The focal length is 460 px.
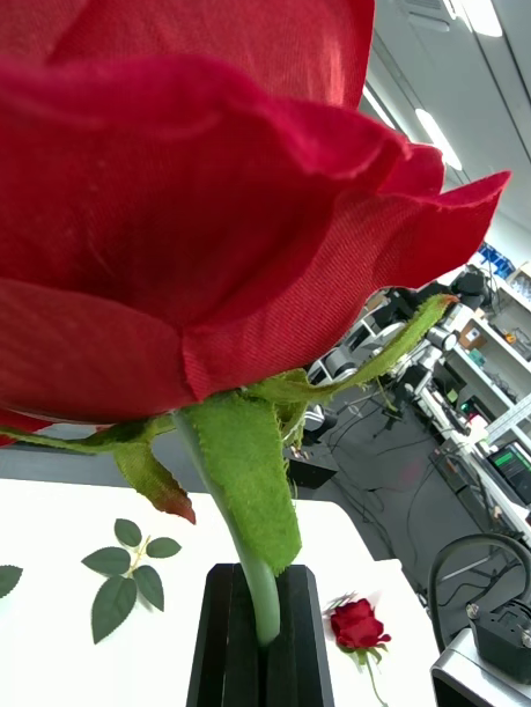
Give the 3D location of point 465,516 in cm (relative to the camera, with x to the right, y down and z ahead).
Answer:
(183.3, 149.7, 414.7)

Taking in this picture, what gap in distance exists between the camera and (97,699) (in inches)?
16.95

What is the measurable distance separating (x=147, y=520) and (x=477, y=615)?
1.783ft

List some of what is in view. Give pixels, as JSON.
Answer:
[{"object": "red flower", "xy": [184, 189]}]

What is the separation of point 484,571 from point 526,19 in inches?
147.51

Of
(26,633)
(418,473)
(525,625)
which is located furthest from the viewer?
(418,473)

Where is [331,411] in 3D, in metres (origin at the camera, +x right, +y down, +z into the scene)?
(0.406, 0.357, 2.808)

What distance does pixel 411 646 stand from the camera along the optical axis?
28.76 inches

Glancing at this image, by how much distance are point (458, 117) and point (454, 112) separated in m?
0.077

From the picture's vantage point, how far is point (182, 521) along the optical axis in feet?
2.223

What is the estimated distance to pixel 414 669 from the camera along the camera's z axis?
0.717 meters

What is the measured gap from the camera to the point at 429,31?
3914mm

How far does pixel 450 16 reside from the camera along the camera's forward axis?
341.2 cm

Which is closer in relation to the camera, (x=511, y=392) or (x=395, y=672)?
(x=395, y=672)

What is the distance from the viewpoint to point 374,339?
2.352m

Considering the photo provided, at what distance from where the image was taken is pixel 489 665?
15.8 cm

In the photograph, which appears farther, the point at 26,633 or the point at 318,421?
the point at 318,421

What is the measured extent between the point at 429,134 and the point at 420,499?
4.331 metres
